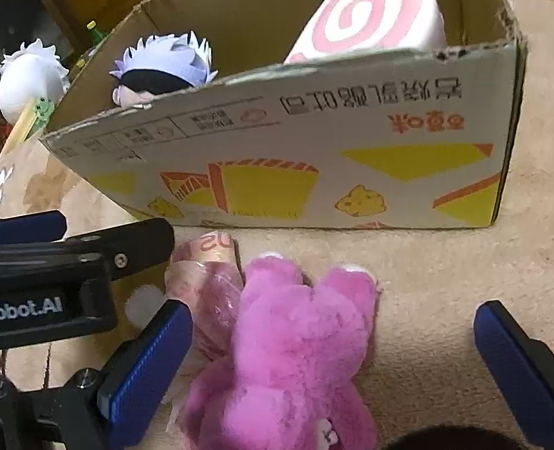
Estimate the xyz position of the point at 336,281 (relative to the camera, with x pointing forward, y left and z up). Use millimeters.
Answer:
(153, -26, -25)

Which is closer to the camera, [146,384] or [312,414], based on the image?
[146,384]

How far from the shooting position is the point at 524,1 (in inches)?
8.21

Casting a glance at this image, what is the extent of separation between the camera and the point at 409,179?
0.131 metres

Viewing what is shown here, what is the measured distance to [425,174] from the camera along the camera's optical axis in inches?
4.94

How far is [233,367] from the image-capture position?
130 millimetres

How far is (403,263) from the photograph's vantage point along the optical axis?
0.546ft

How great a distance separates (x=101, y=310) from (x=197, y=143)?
80 mm

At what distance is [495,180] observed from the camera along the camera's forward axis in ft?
0.389

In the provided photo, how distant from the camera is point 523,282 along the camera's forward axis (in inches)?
5.23

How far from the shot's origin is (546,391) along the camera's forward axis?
5.7 cm

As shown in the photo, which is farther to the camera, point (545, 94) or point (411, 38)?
point (545, 94)

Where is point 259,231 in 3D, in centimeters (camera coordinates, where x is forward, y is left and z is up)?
(21.2, 1.1, -0.4)

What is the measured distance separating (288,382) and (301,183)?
82mm

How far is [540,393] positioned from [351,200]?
0.377 ft

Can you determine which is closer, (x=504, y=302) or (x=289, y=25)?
(x=504, y=302)

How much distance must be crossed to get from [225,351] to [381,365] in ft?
0.239

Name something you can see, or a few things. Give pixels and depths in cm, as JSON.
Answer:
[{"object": "pink swirl roll cushion", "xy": [369, 17], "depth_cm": 10.8}, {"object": "cardboard box", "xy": [312, 168], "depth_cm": 13.9}, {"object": "white-haired doll", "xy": [161, 69], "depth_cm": 20.6}, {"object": "pink plastic-wrapped soft pack", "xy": [207, 277], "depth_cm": 18.5}, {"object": "pink plush bear", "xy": [284, 368], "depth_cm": 12.0}]
